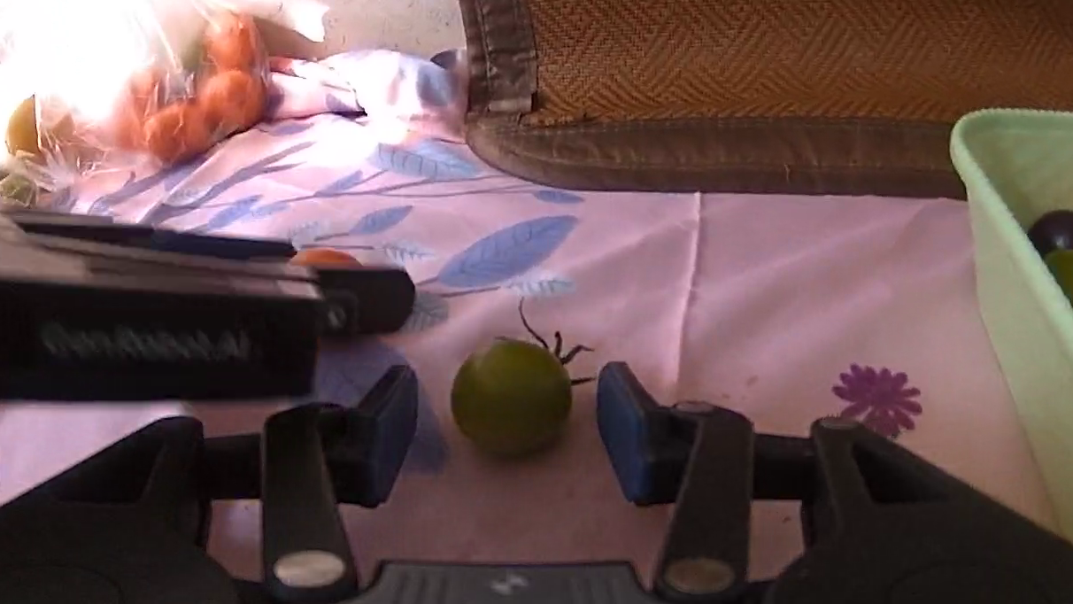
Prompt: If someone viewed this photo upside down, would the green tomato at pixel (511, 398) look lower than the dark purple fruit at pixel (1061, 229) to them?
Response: no

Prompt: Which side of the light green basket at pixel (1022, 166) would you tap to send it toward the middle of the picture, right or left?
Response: right

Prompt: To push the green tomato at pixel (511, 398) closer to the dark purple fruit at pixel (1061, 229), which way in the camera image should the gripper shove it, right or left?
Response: right

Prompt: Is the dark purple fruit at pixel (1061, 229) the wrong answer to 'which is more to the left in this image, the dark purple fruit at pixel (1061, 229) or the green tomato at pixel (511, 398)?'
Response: yes

